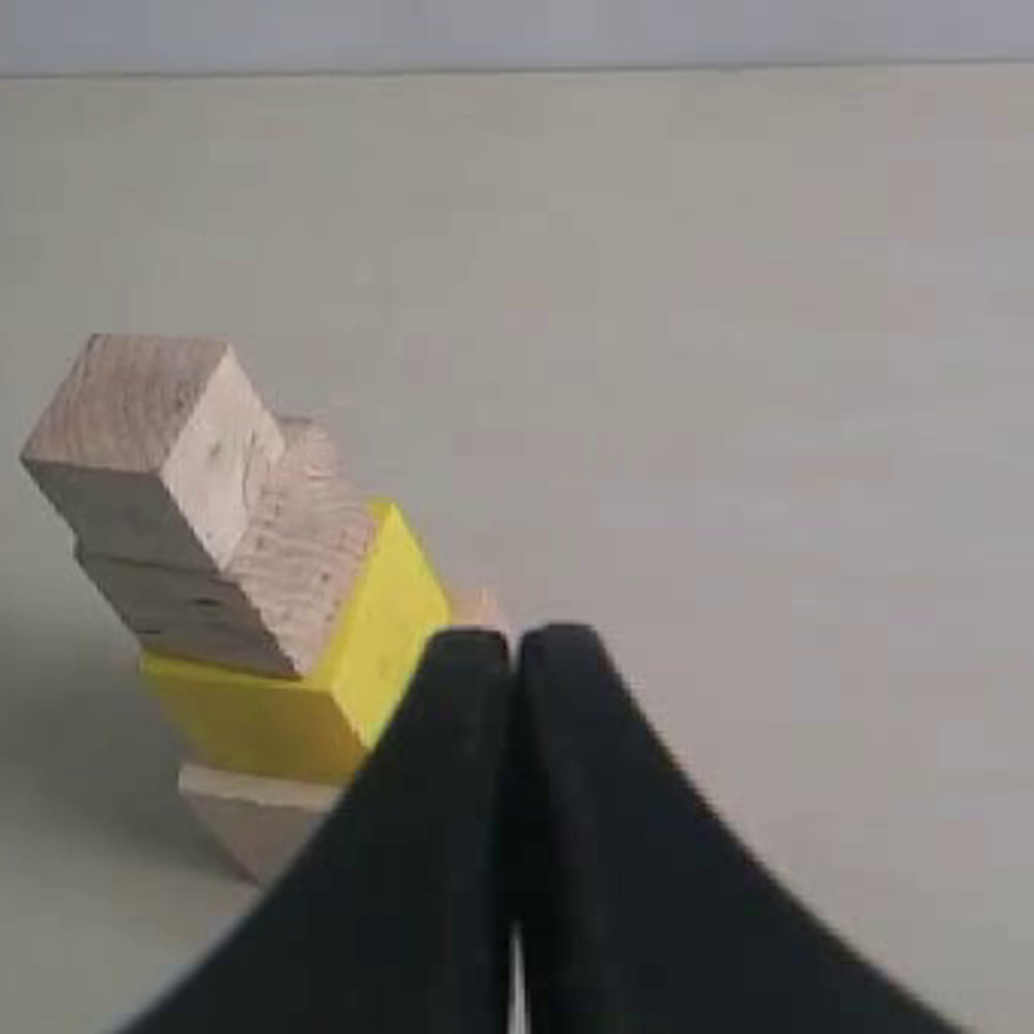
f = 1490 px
Prompt: If this image loads line by line from the bottom up, which of the yellow cube @ (307,729) or the grainy wood cube @ (153,450) appears on screen first?
A. the grainy wood cube B. the yellow cube
Response: B. the yellow cube

Prompt: Suppose the picture is rotated 270 degrees clockwise. Is the yellow cube @ (307,729) then in the bottom or top half?
A. top B. bottom
Response: B. bottom

Prompt: Suppose the yellow cube @ (307,729) moved straight down the image without any sideways drift. Would it end up in the left half of the frame?
A. yes B. no
Response: A. yes

